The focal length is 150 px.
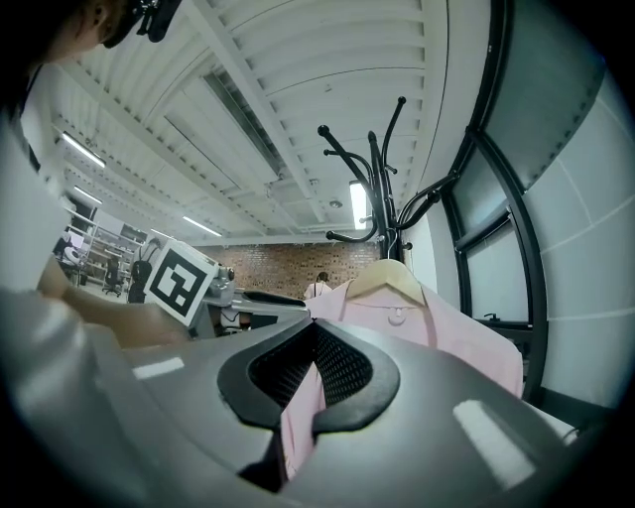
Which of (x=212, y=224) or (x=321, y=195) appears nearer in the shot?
(x=321, y=195)

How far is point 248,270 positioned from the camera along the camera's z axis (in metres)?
3.861

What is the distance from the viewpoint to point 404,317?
0.197m

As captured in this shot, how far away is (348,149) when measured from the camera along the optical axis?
1.632 metres

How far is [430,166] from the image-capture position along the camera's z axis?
4.500 feet

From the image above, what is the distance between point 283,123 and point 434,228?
2136 millimetres

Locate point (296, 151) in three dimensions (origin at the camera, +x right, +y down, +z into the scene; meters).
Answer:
(-0.272, -1.247, 1.720)

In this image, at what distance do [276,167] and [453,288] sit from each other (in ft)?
8.313

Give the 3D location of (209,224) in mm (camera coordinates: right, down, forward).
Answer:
(-3077, -673, 3728)

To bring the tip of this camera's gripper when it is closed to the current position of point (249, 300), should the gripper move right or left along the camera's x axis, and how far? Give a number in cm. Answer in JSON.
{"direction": "left", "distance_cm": 8.5}

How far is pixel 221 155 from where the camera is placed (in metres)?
1.380

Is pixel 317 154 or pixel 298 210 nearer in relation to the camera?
pixel 317 154

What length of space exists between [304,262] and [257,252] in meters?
1.461

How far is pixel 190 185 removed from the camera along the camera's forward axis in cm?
234.1

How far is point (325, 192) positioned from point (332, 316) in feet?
8.109

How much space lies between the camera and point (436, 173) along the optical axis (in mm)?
1434

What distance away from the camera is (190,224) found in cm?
401.5

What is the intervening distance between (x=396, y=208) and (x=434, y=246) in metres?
1.393

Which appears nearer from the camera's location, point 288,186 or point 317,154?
point 317,154

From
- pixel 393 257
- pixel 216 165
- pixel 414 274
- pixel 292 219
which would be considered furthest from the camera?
pixel 292 219

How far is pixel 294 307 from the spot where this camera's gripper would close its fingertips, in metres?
0.095

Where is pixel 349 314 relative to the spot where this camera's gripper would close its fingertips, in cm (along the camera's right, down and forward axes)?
(6.0, 5.4, 12.3)

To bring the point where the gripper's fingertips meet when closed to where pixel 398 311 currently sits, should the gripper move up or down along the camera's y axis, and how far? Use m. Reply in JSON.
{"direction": "down", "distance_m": 0.045}

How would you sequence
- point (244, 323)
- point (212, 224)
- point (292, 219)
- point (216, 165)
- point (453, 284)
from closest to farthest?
1. point (244, 323)
2. point (453, 284)
3. point (216, 165)
4. point (292, 219)
5. point (212, 224)

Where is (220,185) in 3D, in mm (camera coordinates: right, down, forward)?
(-1802, -1181, 2392)

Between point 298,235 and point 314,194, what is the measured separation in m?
1.443

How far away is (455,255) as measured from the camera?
1.340m
